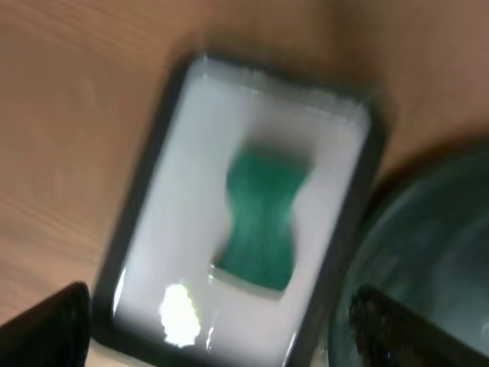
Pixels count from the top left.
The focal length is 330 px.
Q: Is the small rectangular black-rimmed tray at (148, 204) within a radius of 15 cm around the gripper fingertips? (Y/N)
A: N
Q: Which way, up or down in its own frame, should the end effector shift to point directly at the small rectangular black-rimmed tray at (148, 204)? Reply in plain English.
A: Shift down.
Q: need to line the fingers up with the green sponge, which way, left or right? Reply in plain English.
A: Right, as far as I can tell.
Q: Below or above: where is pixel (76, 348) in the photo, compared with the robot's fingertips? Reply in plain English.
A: Pixel (76, 348) appears below the robot's fingertips in the photo.
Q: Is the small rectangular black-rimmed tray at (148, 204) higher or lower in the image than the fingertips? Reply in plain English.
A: The small rectangular black-rimmed tray at (148, 204) is higher in the image.
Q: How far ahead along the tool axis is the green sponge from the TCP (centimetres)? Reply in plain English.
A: Close to 17.1 cm.
